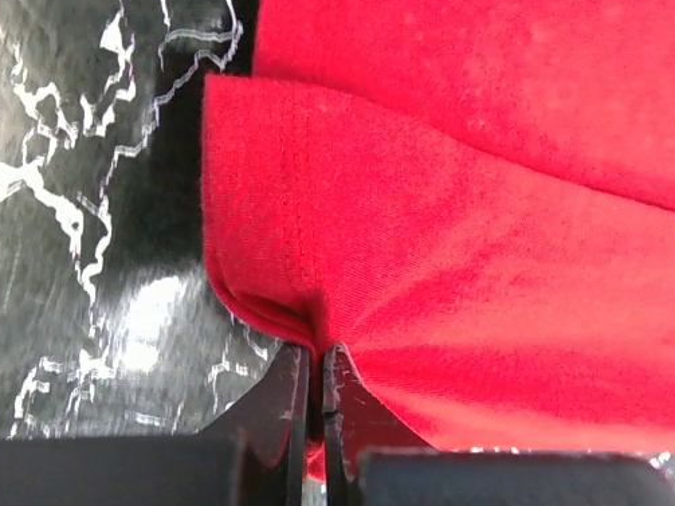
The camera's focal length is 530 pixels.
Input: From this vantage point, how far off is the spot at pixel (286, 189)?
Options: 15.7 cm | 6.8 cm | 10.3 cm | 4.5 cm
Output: 15.7 cm
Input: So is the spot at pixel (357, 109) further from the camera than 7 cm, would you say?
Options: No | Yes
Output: Yes
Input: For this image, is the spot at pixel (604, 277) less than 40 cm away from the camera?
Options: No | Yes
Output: Yes
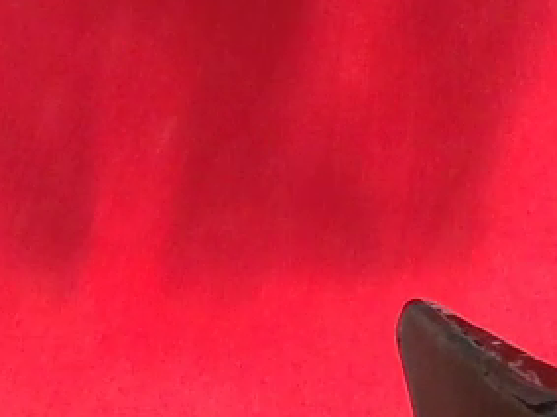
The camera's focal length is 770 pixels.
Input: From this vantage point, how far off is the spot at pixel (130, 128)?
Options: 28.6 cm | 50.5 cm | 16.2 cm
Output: 16.2 cm
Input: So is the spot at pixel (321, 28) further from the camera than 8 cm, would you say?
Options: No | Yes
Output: Yes
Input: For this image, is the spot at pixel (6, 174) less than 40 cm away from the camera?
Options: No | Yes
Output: Yes
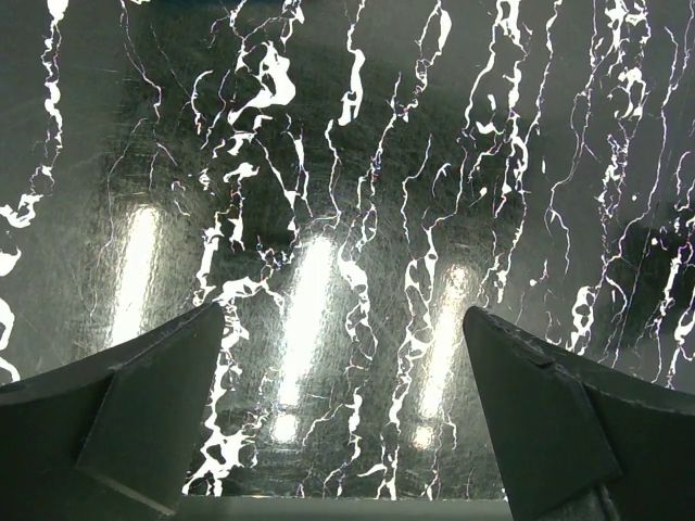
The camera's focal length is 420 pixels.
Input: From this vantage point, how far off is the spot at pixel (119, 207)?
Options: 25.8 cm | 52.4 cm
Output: 25.8 cm
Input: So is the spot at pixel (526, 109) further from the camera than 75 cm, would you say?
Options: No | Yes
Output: No
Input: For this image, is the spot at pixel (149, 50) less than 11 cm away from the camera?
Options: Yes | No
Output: No
